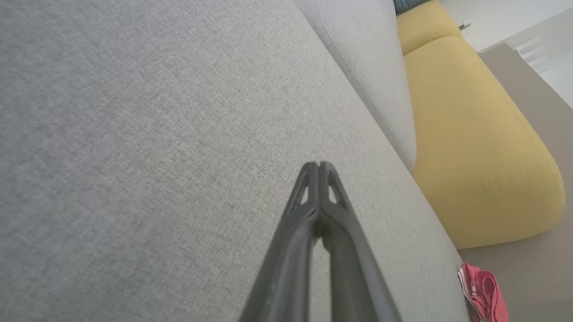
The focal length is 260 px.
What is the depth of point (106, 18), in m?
0.142
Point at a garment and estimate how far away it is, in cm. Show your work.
Location: (484, 292)
Edges: (467, 301), (500, 291)
Size in the image = √((500 − 467)² + (301 − 291)²) = 34 px
Actual size ≈ 6.3 cm
Distance = focal length × actual size ÷ size in the image = 260 × 6.3 ÷ 34 = 48.2 cm
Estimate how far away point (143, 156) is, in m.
0.134
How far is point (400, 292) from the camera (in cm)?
28.9
